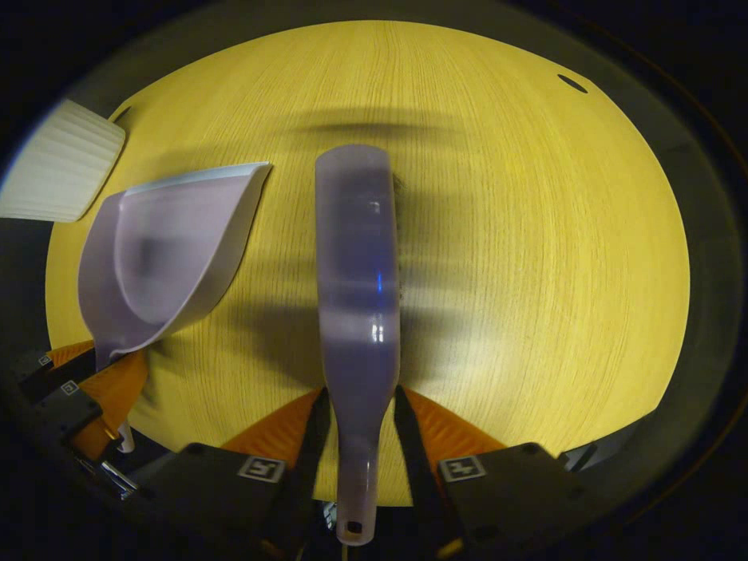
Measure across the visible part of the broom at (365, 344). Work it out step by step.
Real size ≈ 3.5 cm
Endpoints: (321, 346), (399, 343)
Apparent size = sqrt((399 - 321)^2 + (346 - 343)^2) = 78 px
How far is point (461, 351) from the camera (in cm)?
12.9
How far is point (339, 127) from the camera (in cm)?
12.8
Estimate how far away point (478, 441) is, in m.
0.071
